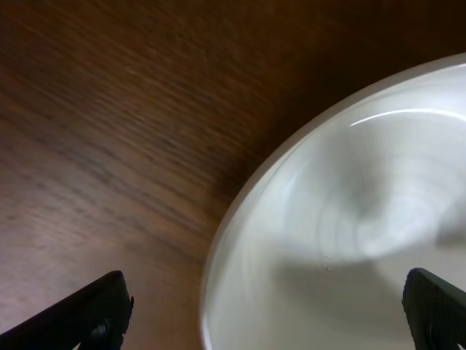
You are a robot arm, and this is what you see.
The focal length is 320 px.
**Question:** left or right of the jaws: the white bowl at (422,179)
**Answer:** right

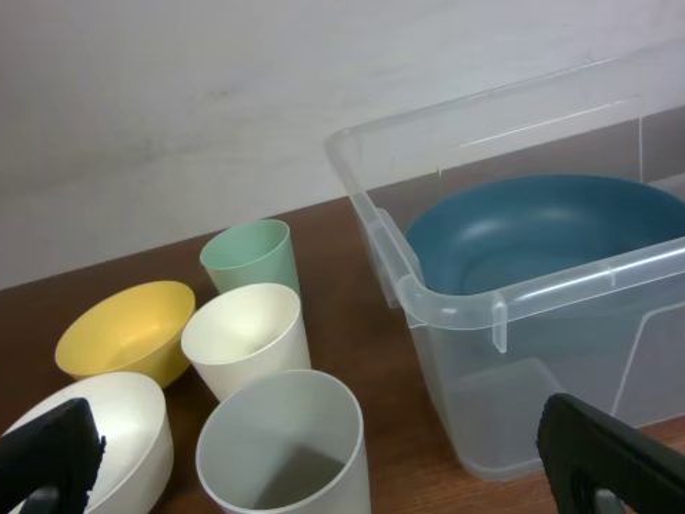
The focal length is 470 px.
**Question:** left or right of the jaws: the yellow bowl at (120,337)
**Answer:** left

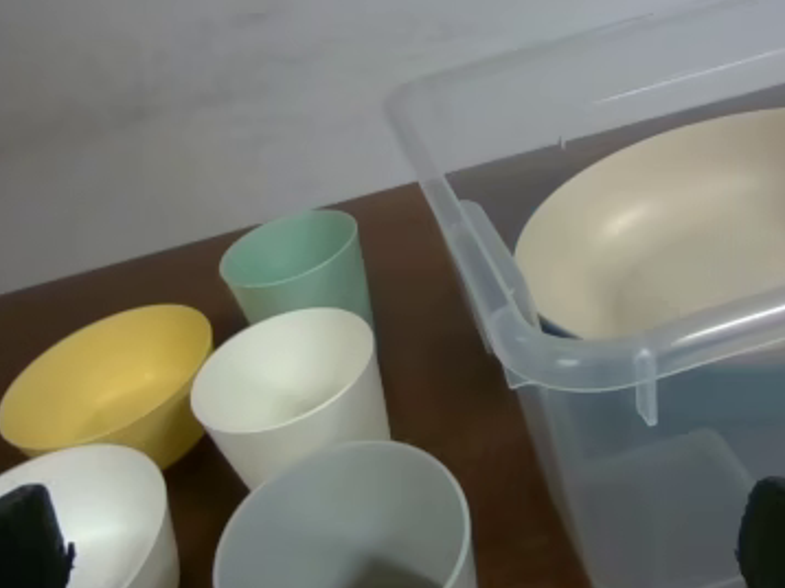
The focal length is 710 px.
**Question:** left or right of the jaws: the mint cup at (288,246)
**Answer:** left

